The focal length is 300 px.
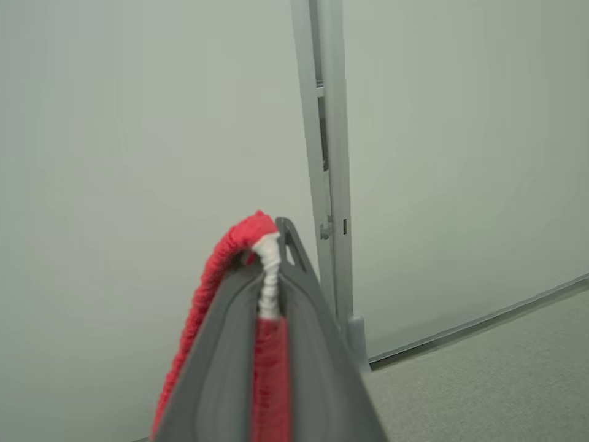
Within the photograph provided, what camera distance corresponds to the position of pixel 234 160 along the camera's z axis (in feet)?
1.656

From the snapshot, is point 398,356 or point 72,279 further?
point 398,356

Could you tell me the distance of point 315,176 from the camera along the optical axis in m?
0.571

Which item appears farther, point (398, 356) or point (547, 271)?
point (547, 271)

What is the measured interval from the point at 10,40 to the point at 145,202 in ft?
0.941

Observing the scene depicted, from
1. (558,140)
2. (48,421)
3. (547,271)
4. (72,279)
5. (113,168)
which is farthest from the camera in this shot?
(547,271)

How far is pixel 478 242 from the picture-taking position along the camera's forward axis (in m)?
0.777

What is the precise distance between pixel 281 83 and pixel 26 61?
37.2 centimetres

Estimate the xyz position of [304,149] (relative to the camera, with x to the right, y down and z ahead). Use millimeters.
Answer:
(18, -130, 542)

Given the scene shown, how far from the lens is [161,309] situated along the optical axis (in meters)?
0.556

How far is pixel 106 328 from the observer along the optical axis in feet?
1.746

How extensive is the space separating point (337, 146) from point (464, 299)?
577 millimetres

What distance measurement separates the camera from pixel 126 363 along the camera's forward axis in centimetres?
57.4

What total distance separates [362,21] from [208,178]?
1.203 feet

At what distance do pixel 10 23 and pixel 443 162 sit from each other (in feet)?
2.529

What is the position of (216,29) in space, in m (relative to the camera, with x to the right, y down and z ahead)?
(-0.115, -0.287, 0.424)

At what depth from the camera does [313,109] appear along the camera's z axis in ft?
1.712

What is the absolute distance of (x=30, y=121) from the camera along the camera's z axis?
1.246 ft

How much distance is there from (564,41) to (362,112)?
489 mm

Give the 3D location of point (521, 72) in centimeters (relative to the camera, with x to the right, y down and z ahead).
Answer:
(46.5, -30.6, 63.6)

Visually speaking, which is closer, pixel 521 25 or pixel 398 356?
pixel 521 25

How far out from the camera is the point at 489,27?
0.574 meters

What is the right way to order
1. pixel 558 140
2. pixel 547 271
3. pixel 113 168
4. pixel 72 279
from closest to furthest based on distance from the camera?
pixel 113 168 → pixel 72 279 → pixel 558 140 → pixel 547 271
